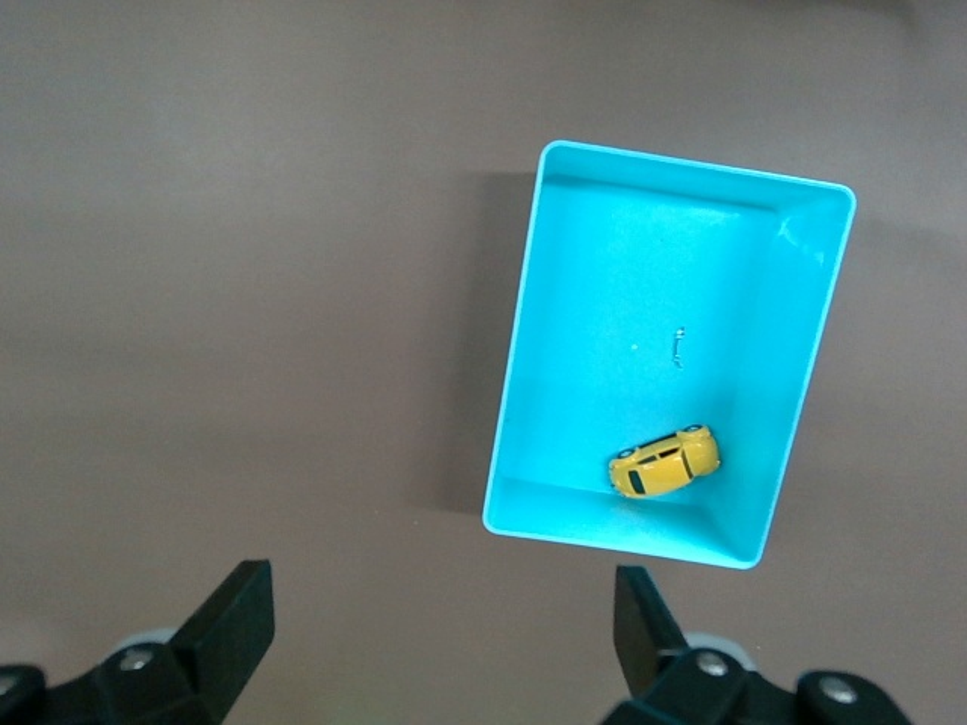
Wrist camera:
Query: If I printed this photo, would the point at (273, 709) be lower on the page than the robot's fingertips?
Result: yes
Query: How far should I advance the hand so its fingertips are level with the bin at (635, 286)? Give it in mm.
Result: 404
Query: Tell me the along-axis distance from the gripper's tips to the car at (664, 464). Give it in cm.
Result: 38.2
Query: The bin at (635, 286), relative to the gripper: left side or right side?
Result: right
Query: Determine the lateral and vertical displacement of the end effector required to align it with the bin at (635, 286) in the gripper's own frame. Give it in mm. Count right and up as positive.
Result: (156, 88)
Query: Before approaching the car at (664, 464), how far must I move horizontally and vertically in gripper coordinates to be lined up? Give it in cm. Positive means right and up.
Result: (18.2, -8.0)
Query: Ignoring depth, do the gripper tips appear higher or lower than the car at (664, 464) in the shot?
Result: lower
